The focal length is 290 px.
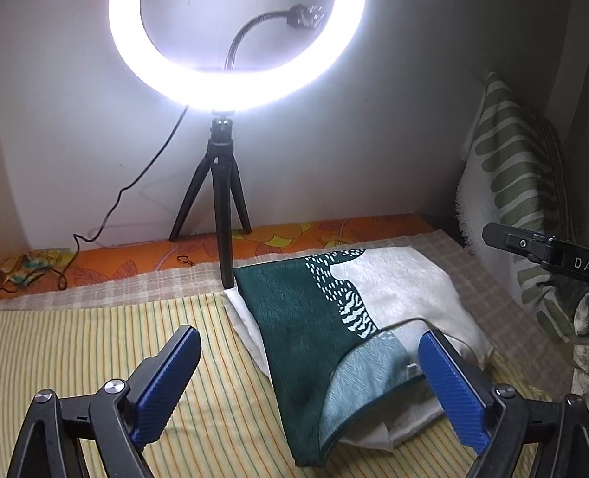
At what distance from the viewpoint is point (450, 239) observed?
55.0cm

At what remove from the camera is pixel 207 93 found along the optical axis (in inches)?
10.11

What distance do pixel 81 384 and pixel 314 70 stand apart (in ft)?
1.333

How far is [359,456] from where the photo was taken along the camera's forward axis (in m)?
0.199

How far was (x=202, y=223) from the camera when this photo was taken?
42.2 cm

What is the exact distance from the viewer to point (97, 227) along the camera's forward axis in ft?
1.125

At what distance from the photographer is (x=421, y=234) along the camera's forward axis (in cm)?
54.7

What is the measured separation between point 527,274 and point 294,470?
563 mm

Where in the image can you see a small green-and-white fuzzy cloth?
[303,324]

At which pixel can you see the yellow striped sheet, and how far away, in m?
(72,343), 0.229 m

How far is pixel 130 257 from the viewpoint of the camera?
1.187ft

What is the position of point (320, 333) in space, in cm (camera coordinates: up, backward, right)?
(-8.8, -25.5, 2.4)

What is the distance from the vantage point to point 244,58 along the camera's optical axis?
25.9cm

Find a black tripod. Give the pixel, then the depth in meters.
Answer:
(221, 222), 0.332 meters

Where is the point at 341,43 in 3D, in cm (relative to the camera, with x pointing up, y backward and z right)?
(20.9, -25.0, 4.8)

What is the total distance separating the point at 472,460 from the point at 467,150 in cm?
64.9

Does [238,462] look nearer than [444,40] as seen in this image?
Yes

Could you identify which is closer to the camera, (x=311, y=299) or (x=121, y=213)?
(x=311, y=299)

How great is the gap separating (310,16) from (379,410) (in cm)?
40.8
